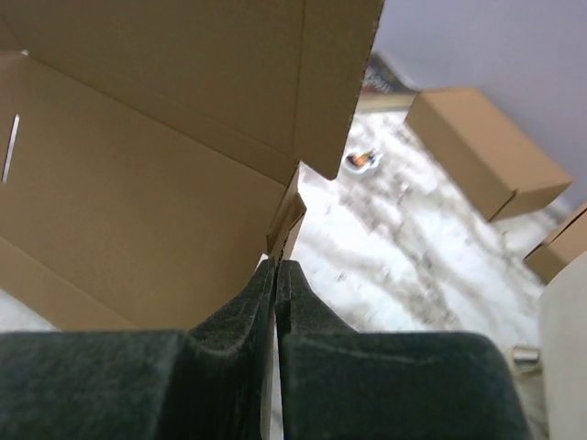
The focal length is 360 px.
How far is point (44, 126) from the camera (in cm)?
21.3
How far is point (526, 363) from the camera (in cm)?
27.9
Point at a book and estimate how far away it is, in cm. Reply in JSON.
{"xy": [383, 92], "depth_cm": 50.4}
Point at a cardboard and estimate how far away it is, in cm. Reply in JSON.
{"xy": [565, 243], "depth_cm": 35.5}
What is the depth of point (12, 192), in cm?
21.9
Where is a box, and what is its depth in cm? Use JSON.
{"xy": [506, 176], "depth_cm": 37.5}
